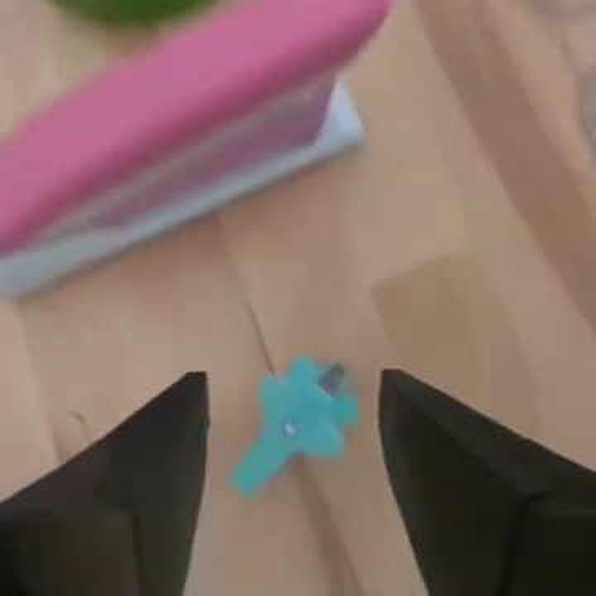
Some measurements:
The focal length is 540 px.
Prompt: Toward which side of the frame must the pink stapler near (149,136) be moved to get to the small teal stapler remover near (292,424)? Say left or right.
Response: Right.

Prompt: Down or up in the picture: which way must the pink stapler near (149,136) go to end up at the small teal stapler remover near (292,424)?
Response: Down.

